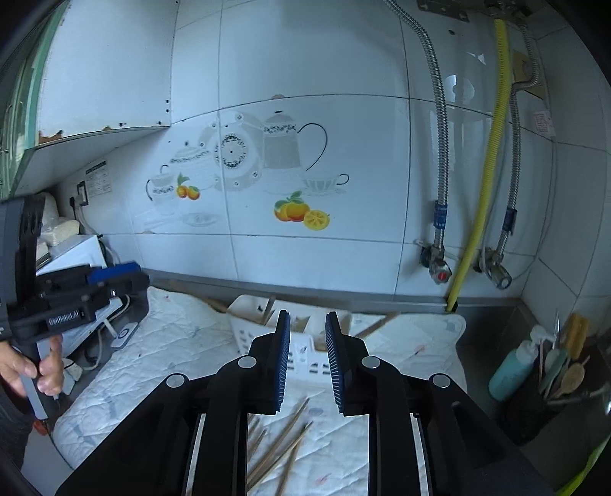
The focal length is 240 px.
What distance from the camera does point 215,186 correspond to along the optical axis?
0.421 m

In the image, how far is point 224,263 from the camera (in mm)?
499

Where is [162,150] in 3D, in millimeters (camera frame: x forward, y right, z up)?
(406, -310, 238)

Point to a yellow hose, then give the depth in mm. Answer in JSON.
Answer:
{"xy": [485, 183], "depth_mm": 262}

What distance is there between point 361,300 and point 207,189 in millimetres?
375

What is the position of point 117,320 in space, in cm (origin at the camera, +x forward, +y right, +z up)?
(53.4, -57.3, -18.7)

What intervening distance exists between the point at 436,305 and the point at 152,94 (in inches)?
27.47

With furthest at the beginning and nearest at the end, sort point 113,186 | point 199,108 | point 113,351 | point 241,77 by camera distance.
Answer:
point 113,186 → point 113,351 → point 199,108 → point 241,77

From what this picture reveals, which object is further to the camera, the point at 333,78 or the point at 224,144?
the point at 224,144

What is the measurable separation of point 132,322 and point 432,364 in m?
0.739

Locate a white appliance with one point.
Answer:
(76,252)

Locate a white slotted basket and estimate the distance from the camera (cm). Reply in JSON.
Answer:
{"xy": [248, 328], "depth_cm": 35.1}

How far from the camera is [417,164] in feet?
1.075

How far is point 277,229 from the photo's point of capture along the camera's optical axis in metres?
0.434

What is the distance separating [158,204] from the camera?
469 mm

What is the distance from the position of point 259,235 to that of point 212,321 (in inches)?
10.02

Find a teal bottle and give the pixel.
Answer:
(510,370)

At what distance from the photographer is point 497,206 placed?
289mm

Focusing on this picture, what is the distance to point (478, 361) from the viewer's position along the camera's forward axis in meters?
0.375

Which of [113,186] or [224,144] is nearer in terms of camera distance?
[224,144]

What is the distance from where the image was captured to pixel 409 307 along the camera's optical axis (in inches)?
16.41
